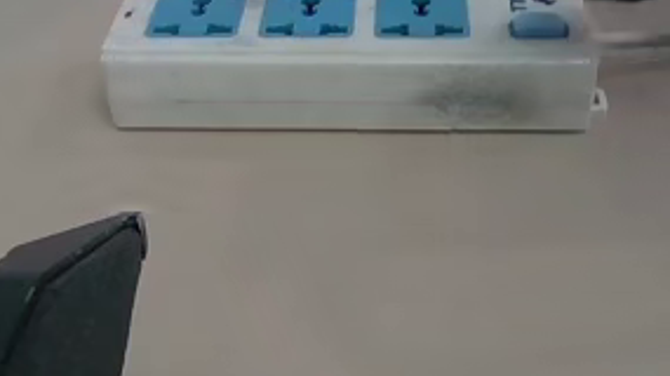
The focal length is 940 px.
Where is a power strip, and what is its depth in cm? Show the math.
Position in the image: (485, 57)
Opposite edges: (104, 55), (598, 55)
Span in the image = 598 - 104 = 494 px
True span ≈ 17.2 cm
Distance = focal length · true span / span in the image = 940 · 17.2 / 494 = 32.7 cm
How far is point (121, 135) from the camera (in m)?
0.34
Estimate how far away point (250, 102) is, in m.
0.34
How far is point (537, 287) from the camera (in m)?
0.28
